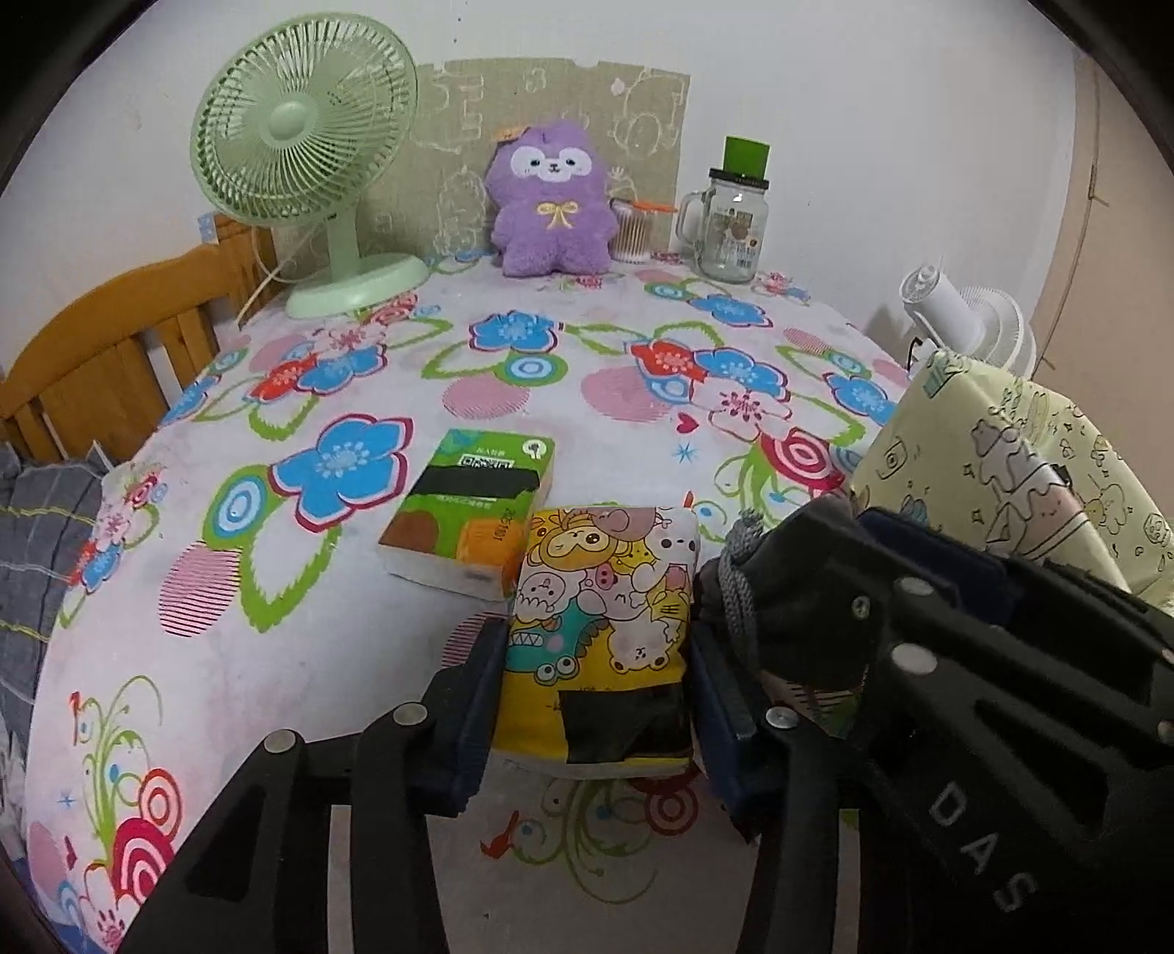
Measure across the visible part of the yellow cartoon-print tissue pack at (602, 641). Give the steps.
Real size ≈ 4.5 cm
Edge pixels: (508, 637), (686, 645)
Size in pixels = √((686 − 508)² + (645 − 637)²) = 178 px
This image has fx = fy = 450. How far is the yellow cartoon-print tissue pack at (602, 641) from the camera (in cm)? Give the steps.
Distance from the camera = focal length × real size ÷ size in pixels = 450 × 4.5 ÷ 178 = 11.4 cm
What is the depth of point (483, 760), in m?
0.082
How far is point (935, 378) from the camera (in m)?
0.143
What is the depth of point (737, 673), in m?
0.092
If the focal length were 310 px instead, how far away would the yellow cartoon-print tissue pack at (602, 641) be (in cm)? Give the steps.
Distance from the camera = focal length × real size ÷ size in pixels = 310 × 4.5 ÷ 178 = 7.8 cm
